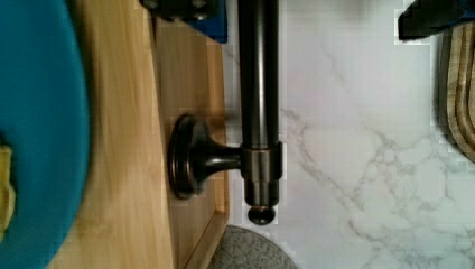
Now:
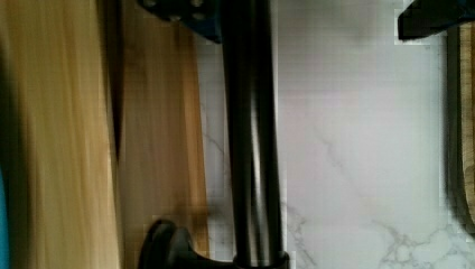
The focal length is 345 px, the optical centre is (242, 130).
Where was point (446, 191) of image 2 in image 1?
[433, 103]
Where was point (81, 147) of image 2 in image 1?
[130, 46]
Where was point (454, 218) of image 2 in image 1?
[437, 127]
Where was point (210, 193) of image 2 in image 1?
[228, 103]
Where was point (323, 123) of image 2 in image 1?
[329, 41]
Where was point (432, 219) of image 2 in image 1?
[418, 127]
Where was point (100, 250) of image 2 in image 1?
[146, 122]
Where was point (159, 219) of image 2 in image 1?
[185, 113]
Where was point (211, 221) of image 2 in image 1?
[228, 123]
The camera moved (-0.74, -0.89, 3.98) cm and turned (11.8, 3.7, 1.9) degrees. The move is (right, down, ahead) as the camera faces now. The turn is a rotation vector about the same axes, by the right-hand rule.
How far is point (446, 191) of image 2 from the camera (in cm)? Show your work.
Same point in image 1: (433, 103)
Lens distortion: small
With the camera's turn undone = (433, 103) rotated by (-11.8, -3.7, -1.9) degrees = (406, 168)
Disparity in x = 406 - 446 = -40 px
Pixels from centre = 406 - 242 = 164 px
Depth = (focal length * move right - pixels from centre * move ahead) / disparity = (345 * (-0.74) - 164 * 3.98) / (-40) = (-255.3 - 652.72) / (-40) = -908.02 / (-40) = 22.7 cm
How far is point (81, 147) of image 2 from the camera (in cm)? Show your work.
Same point in image 1: (130, 46)
Lens distortion: small
With the camera's turn undone = (130, 46) rotated by (-11.8, -3.7, -1.9) degrees = (107, 122)
Disparity in x = 107 - 81 = 26 px
Pixels from centre = 107 - 242 = -135 px
Depth = (focal length * move right - pixels from centre * move ahead) / disparity = (345 * (-0.74) - (-135) * 3.98) / 26 = (-255.3 - (-537.3)) / 26 = 282 / 26 = 10.8 cm
